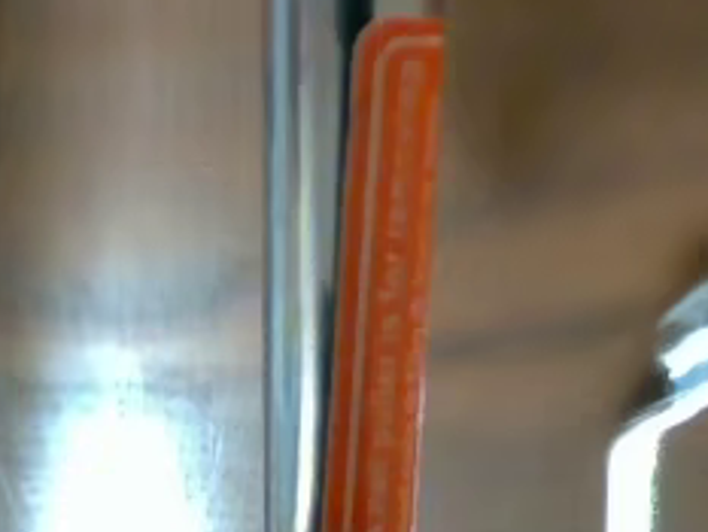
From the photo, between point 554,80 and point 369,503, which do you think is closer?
point 369,503

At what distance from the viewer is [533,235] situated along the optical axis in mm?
170

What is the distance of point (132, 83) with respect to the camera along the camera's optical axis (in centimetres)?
16.3

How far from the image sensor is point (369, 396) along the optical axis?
0.066 metres

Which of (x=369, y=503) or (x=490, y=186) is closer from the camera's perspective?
(x=369, y=503)

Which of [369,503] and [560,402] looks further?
[560,402]

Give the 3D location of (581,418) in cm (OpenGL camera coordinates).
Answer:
(4.1, -2.8, -17.9)

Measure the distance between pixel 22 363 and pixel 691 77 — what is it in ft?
0.407

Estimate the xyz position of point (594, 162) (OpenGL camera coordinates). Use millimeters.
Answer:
(39, 17, -167)

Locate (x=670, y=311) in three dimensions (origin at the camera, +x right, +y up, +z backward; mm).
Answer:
(54, -8, -174)

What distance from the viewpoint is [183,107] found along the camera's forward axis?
16.4 cm

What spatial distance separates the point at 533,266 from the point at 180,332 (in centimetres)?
6.3

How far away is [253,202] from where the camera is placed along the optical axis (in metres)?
0.168

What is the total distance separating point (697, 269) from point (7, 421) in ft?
0.413

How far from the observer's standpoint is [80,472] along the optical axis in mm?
181

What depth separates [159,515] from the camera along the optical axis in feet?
0.601

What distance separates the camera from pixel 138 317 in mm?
173

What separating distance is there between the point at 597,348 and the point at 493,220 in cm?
3.0

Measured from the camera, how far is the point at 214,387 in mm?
177

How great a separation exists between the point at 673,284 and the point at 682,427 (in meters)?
0.027

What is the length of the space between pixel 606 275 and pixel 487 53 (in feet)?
0.140
